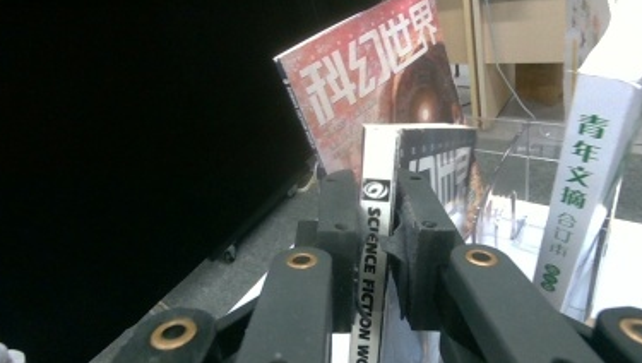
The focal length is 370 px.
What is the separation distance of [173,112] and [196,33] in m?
0.26

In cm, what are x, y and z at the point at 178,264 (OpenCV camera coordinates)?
(-49.8, 29.2, 133.4)

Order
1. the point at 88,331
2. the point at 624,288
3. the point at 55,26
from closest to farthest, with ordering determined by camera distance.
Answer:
the point at 624,288, the point at 55,26, the point at 88,331

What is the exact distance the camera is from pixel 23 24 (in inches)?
34.40

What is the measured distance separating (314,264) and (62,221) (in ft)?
3.90

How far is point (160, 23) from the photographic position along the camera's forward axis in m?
1.08

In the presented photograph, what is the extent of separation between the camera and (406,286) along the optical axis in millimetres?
84

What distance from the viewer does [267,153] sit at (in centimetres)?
152.1

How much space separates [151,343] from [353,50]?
249 mm

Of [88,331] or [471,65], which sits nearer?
[88,331]

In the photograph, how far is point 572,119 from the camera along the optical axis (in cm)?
12.8

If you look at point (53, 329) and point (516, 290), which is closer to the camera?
point (516, 290)

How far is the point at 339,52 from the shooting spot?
0.26m

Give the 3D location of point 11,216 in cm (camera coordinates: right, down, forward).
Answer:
(-76.5, 8.6, 95.0)

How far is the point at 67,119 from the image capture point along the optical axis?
97.9 cm

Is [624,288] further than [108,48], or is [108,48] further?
[108,48]

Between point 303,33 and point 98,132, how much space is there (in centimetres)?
79.9

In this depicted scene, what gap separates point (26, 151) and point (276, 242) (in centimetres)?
88.3

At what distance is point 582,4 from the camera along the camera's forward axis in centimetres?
21.2

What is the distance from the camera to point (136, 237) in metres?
1.19

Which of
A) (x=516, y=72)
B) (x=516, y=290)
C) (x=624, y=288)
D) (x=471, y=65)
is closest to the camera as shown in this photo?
(x=516, y=290)

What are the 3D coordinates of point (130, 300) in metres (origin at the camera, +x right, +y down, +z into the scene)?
(-0.613, 0.385, 1.231)

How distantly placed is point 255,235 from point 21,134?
899 millimetres
